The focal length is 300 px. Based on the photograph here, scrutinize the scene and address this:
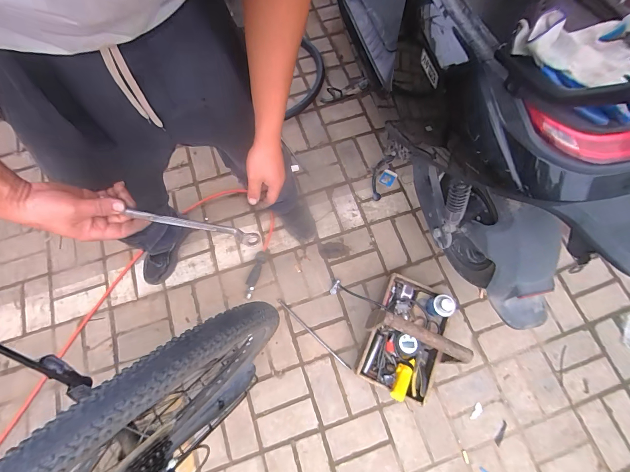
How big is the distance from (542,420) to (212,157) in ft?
4.902

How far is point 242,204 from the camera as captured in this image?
1195 mm

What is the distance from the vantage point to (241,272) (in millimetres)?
1099

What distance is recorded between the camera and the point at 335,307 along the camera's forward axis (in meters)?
1.063

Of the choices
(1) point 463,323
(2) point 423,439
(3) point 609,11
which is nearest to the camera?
(3) point 609,11

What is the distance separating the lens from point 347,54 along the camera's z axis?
1.453 metres

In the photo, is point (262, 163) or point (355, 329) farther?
point (355, 329)

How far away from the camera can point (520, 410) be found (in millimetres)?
950

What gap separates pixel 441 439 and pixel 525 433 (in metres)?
0.261

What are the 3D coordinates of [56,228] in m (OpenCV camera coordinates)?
(-0.327, -0.009, 0.376)

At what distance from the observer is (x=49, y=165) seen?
503mm

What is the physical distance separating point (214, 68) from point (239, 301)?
77.5 cm

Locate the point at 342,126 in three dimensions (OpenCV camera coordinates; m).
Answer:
(0.121, -0.482, 1.315)

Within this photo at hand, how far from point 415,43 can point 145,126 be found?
84.4 centimetres

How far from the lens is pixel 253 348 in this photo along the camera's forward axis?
72.1cm

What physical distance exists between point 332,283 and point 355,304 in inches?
4.43

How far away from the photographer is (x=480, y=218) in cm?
81.8

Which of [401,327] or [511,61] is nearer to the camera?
[511,61]

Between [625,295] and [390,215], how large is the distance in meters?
0.899

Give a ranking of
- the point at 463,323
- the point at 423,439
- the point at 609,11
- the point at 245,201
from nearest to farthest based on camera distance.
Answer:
the point at 609,11 → the point at 423,439 → the point at 463,323 → the point at 245,201

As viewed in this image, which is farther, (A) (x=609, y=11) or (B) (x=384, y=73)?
(B) (x=384, y=73)

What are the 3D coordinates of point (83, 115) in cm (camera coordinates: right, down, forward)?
(-35.6, -18.6, 45.9)

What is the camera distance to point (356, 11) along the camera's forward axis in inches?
42.67
